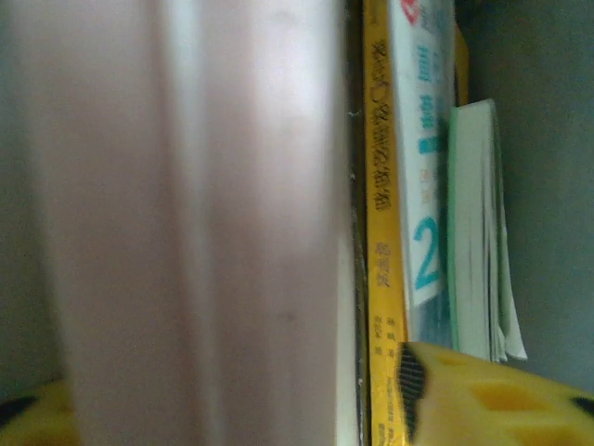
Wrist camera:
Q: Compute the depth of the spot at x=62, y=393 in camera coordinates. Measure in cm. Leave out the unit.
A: 6.5
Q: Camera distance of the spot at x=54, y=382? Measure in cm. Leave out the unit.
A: 6.9
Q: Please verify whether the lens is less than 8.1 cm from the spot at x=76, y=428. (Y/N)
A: Y
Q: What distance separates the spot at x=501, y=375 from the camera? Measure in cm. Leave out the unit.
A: 7.2
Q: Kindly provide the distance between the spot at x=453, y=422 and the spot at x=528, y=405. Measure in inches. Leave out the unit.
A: 0.5
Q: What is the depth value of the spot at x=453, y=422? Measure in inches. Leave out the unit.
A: 2.6
